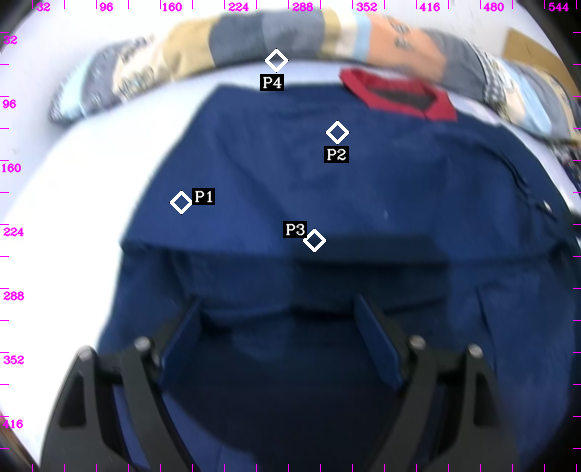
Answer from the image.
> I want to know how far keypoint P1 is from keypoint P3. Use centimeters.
9.6
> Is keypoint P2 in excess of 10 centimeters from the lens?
yes
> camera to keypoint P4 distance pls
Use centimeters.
35.6
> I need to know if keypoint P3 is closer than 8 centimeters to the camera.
no
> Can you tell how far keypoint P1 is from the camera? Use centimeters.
14.7
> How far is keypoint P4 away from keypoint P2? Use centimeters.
32.9
